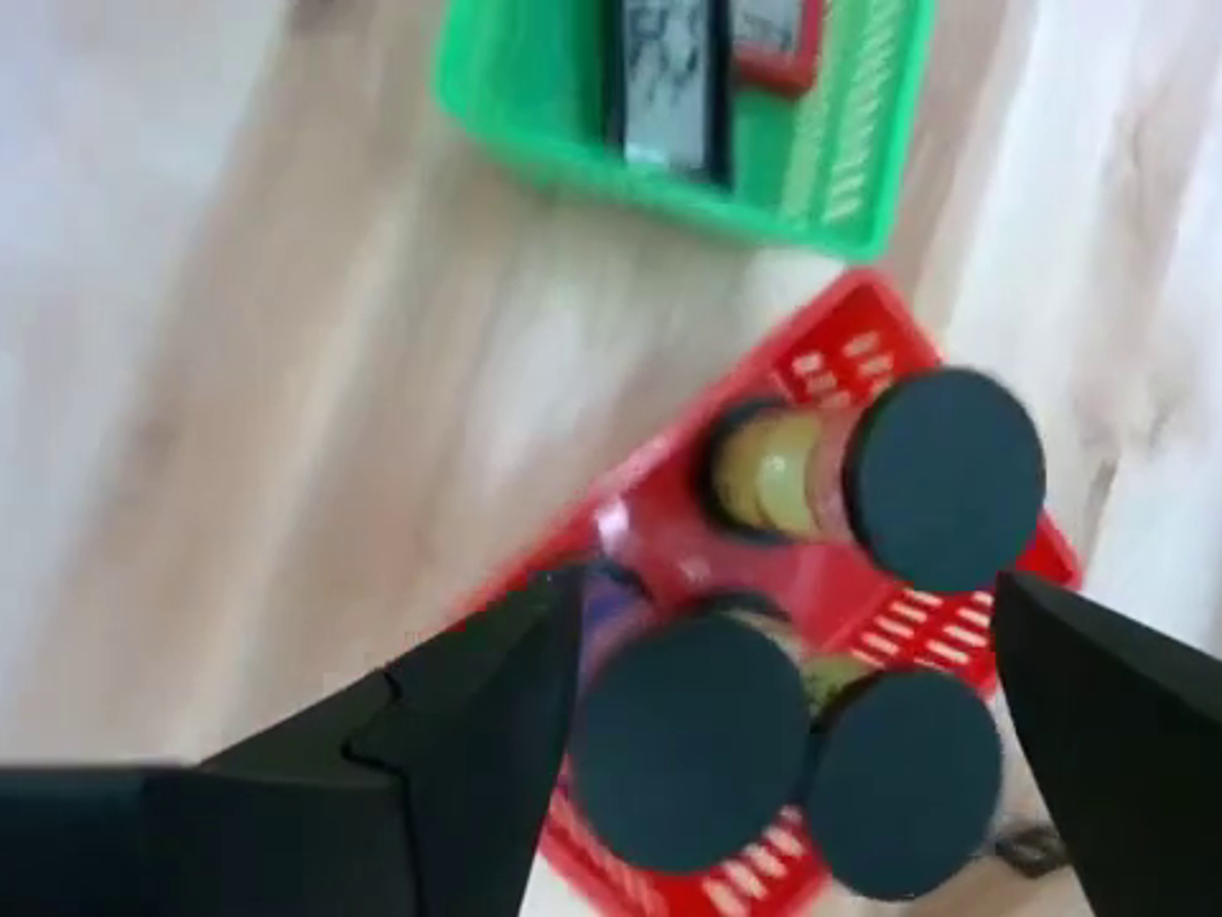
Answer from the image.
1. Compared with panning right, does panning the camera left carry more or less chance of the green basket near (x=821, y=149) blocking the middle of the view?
less
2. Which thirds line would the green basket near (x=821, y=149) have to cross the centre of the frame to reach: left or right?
left
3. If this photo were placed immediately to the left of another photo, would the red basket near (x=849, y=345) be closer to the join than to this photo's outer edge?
yes
